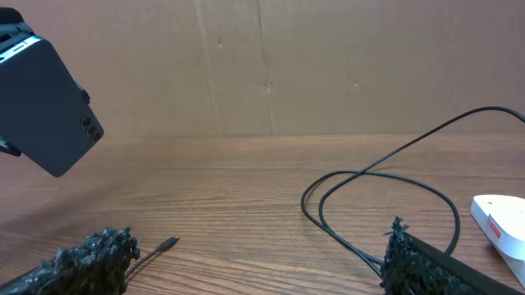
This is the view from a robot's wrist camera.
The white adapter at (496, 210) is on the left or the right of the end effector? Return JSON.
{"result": "right"}
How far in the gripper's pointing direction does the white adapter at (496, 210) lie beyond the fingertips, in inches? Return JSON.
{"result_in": 7.0}
